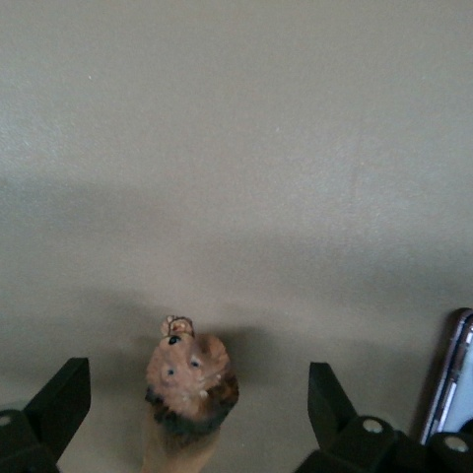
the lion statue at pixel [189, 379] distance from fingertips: 53 mm
